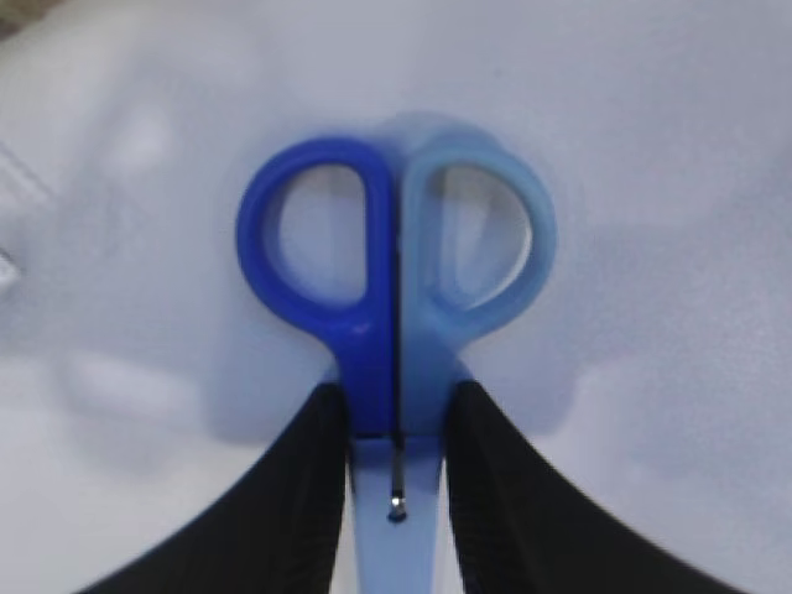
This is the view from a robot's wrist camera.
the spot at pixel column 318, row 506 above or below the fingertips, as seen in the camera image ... Below.
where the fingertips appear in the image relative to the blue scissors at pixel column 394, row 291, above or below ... Below.
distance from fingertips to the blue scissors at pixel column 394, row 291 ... 2.8 centimetres.
